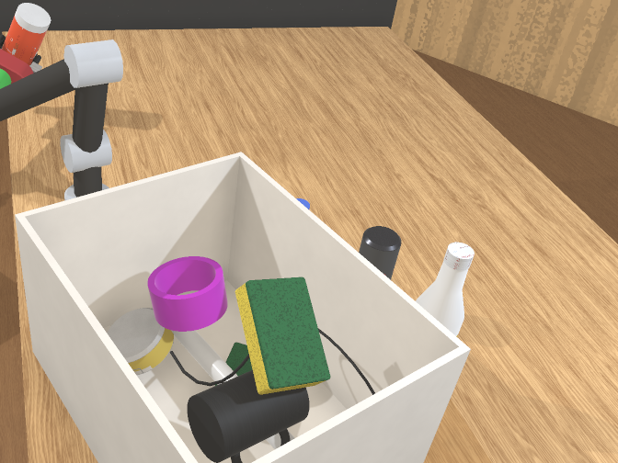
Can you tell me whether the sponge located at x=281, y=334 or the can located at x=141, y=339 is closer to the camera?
The sponge
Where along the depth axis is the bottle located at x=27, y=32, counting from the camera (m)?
About 1.201 meters
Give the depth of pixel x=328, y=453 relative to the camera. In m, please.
About 0.629 meters
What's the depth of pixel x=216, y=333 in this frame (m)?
About 0.962 meters
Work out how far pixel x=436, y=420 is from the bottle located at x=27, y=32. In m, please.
About 0.935 meters
